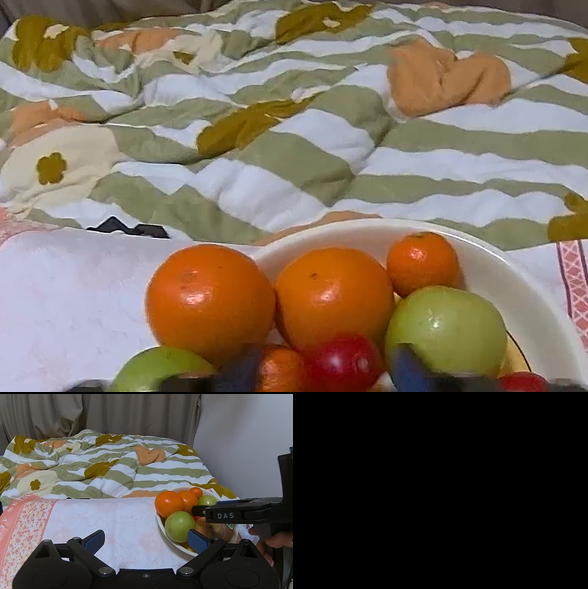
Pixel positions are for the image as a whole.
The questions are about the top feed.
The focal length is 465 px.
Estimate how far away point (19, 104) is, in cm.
93.1
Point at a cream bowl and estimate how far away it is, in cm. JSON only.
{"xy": [534, 297], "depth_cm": 21.0}
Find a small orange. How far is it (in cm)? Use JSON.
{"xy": [284, 381], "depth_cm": 19.7}
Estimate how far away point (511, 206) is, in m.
0.48
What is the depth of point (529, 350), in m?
0.21
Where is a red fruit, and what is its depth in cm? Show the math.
Location: (343, 369)
Opposite edges: (307, 383), (381, 358)
Size in pixels = √((381 - 307)² + (383 - 358)²) = 78 px
Actual size ≈ 3.4 cm
Depth = focal length · actual size / size in pixels = 465 · 3.4 / 78 = 20.3 cm
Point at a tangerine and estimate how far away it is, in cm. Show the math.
Location: (421, 260)
Opposite edges: (386, 270), (458, 258)
Size in pixels = √((458 - 386)² + (270 - 258)²) = 73 px
Actual size ≈ 3.6 cm
Depth = focal length · actual size / size in pixels = 465 · 3.6 / 73 = 22.9 cm
